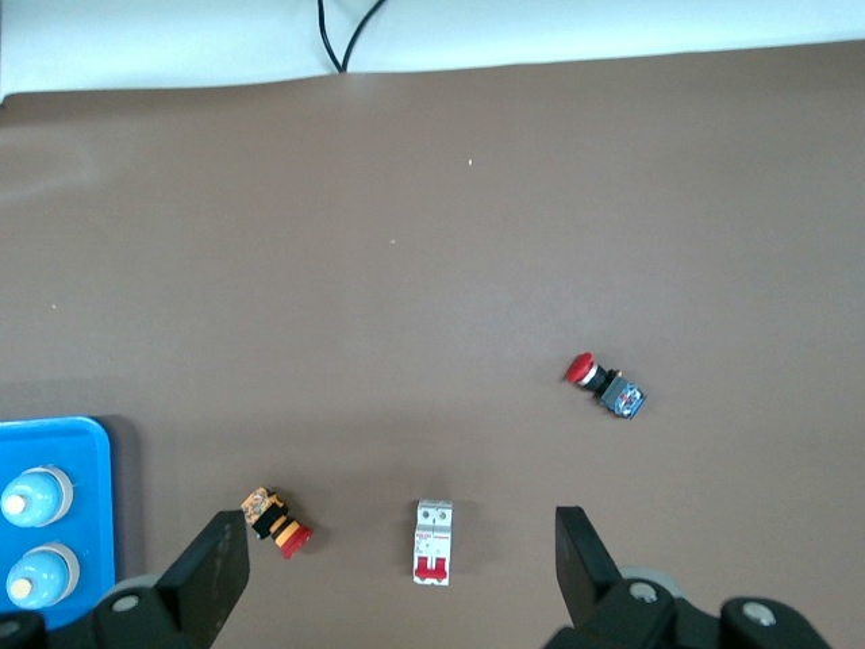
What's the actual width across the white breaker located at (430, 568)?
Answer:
3 centimeters
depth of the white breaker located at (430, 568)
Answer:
51 centimeters
